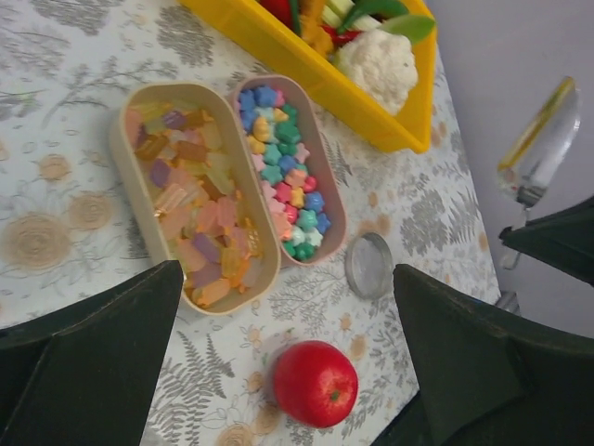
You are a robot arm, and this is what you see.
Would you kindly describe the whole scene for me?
A patterned tabletop holds two oval containers, one with translucent coloured pieces and the other with small colourful star-shaped pieces. A round red object sits near the bottom, and a yellow container of vegetable-like items is at the top. Dark gripper parts reach in from the edges of the view.
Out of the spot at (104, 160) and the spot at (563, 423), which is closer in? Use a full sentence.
In the comparison between the spot at (104, 160) and the spot at (563, 423), the closer to the camera is the spot at (563, 423).
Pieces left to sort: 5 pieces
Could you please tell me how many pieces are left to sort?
There are 5 pieces left to sort.
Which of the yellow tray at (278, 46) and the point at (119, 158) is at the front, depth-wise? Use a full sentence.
Of the yellow tray at (278, 46) and the point at (119, 158), nearest the camera position is the point at (119, 158).
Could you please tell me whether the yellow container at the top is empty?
No, the yellow container holds several colourful items that look like vegetables.
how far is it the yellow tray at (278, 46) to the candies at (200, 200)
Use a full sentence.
The segment joining the yellow tray at (278, 46) and the candies at (200, 200) has a length of 18.4 cm.
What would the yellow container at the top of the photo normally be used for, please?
It is normally used for holding and storing things.
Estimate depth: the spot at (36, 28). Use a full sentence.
In camera coordinates, the spot at (36, 28) has a depth of 26.8 cm.
